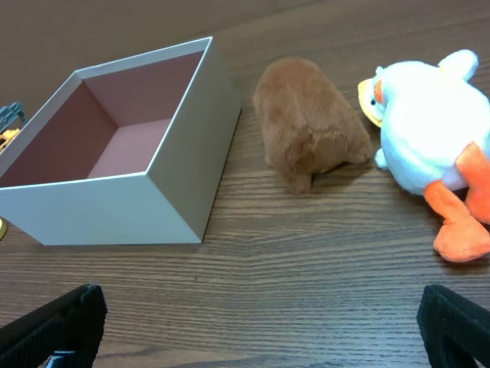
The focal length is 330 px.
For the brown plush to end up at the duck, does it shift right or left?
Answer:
right
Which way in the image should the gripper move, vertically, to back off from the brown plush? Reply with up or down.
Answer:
down
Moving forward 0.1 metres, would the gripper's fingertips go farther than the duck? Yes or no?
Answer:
no
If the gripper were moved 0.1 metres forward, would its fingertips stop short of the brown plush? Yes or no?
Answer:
yes
